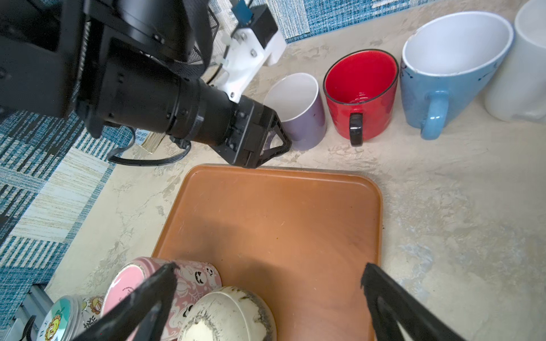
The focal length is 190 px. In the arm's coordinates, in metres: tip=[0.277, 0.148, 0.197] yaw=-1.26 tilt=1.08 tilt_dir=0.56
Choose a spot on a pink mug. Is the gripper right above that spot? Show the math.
Pink mug: at (198, 277)
Spot straight below the gripper: (331, 287)
Offset right in the picture ≈ -0.167 m
Offset up in the picture ≈ 0.014 m
Picture right, in the arm's axes = (cos(yaw), sin(yaw)) = (cos(-1.26), sin(-1.26)) = (0.306, -0.952)
Picture up, in the arm's axes = (-sin(yaw), cos(yaw)) = (0.952, 0.306)
Move = offset right × picture right + offset up × picture up = -0.167 × (0.306, -0.952) + 0.014 × (0.952, 0.306) = (-0.038, 0.163) m
New position = tip + move = (0.277, 0.148) + (-0.038, 0.163) = (0.239, 0.311) m
Distance to move = √((-0.038)² + 0.163²) = 0.167 m
Lined up (within 0.02 m)? 0.167 ≥ 0.02, so no
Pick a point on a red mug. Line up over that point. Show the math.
Red mug: at (361, 79)
Spot straight below the gripper: (331, 287)
Offset right in the picture ≈ 0.098 m
Offset up in the picture ≈ 0.248 m
Picture right, in the arm's axes = (cos(yaw), sin(yaw)) = (cos(-1.26), sin(-1.26)) = (0.306, -0.952)
Picture up, in the arm's axes = (-sin(yaw), cos(yaw)) = (0.952, 0.306)
Move = offset right × picture right + offset up × picture up = 0.098 × (0.306, -0.952) + 0.248 × (0.952, 0.306) = (0.266, -0.017) m
New position = tip + move = (0.277, 0.148) + (0.266, -0.017) = (0.543, 0.131) m
Distance to move = √(0.266² + (-0.017)²) = 0.267 m
Lined up to begin with (within 0.02 m)? 0.267 ≥ 0.02, so no
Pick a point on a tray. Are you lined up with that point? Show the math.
Tray: at (285, 230)
Spot straight below the gripper: (331, 287)
Offset right in the picture ≈ -0.054 m
Offset up in the picture ≈ 0.070 m
Picture right, in the arm's axes = (cos(yaw), sin(yaw)) = (cos(-1.26), sin(-1.26)) = (0.306, -0.952)
Picture up, in the arm's axes = (-sin(yaw), cos(yaw)) = (0.952, 0.306)
Move = offset right × picture right + offset up × picture up = -0.054 × (0.306, -0.952) + 0.070 × (0.952, 0.306) = (0.050, 0.073) m
New position = tip + move = (0.277, 0.148) + (0.050, 0.073) = (0.327, 0.221) m
Distance to move = √(0.050² + 0.073²) = 0.088 m
Lined up (within 0.02 m)? 0.088 ≥ 0.02, so no
